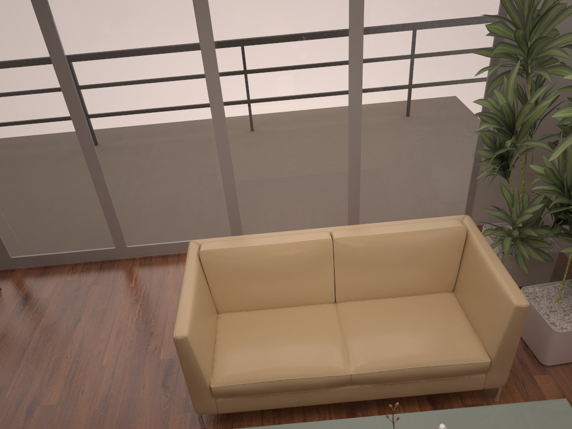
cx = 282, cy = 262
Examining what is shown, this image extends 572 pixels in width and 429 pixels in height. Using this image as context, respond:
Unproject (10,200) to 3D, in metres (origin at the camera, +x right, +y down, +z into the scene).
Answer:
(-2.20, -0.50, 3.98)

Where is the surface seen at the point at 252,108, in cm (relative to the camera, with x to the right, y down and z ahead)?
(-22, -114, 364)

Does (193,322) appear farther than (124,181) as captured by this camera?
No

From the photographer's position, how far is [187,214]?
415 cm

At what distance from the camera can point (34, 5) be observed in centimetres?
316

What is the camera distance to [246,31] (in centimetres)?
332

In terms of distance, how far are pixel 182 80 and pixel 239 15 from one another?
23.5 inches

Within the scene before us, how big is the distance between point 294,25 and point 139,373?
2.56m

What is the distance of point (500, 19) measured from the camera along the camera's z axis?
132 inches

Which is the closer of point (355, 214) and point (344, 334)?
point (344, 334)

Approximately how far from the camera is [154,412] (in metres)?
3.04

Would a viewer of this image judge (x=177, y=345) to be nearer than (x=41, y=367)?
Yes

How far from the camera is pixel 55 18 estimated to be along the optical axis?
322 centimetres

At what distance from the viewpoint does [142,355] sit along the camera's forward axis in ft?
11.3

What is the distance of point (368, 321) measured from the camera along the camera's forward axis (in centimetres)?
295

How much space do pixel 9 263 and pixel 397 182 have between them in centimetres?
344

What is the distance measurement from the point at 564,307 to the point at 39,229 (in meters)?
4.01

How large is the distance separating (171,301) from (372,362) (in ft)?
5.95

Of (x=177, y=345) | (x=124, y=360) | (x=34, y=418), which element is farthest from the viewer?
(x=124, y=360)

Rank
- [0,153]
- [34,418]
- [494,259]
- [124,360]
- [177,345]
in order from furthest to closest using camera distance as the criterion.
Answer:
[0,153], [124,360], [34,418], [494,259], [177,345]

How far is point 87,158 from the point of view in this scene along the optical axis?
3.80 meters

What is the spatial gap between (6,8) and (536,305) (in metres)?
3.88

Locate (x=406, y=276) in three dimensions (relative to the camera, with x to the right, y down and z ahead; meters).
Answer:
(0.76, 0.08, 3.02)
